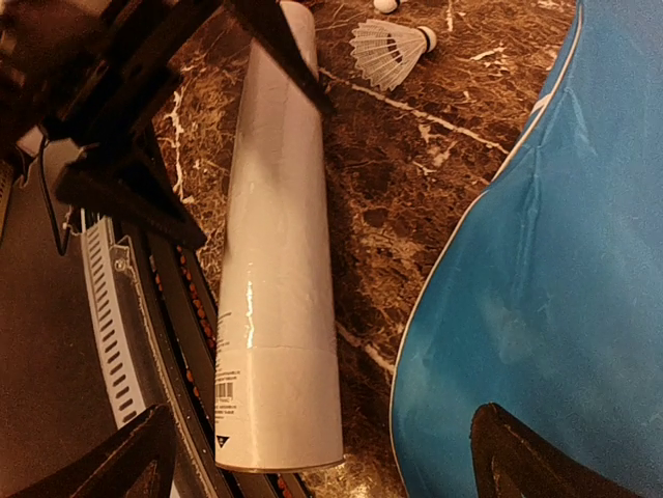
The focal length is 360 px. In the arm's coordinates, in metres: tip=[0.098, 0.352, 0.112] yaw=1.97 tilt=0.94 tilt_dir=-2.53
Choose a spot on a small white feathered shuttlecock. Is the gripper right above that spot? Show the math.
Small white feathered shuttlecock: at (387, 51)
Going straight down, the gripper lands at: (375, 421)
Gap right in the picture ≈ 0.038 m
Gap up in the picture ≈ 0.266 m
Picture right, in the arm's axes = (cos(yaw), sin(yaw)) = (cos(1.97), sin(1.97)) = (-0.389, 0.921)
Picture up, in the arm's axes = (-sin(yaw), cos(yaw)) = (-0.921, -0.389)
Move = gap right × picture right + gap up × picture up = 0.038 × (-0.389, 0.921) + 0.266 × (-0.921, -0.389) = (-0.260, -0.068) m
New position = tip + move = (0.098, 0.352) + (-0.260, -0.068) = (-0.162, 0.284) m
Distance to move = √((-0.260)² + (-0.068)²) = 0.269 m
Lined up (within 0.02 m)? 0.269 ≥ 0.02, so no
